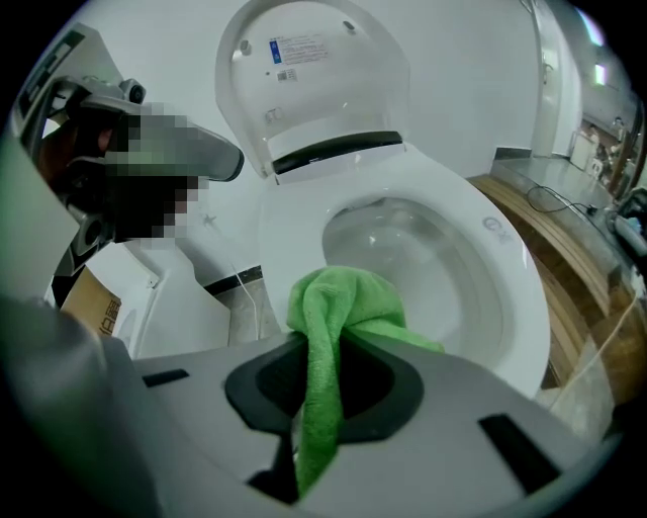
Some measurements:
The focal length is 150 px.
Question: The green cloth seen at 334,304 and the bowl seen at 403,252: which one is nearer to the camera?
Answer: The green cloth

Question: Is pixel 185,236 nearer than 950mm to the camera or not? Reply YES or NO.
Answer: YES

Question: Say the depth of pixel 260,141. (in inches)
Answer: Roughly 11.6in

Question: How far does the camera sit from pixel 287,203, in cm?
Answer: Roughly 26.5cm

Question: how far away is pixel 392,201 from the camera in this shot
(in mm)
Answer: Roughly 337mm

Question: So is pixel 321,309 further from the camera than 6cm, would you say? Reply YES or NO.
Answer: YES

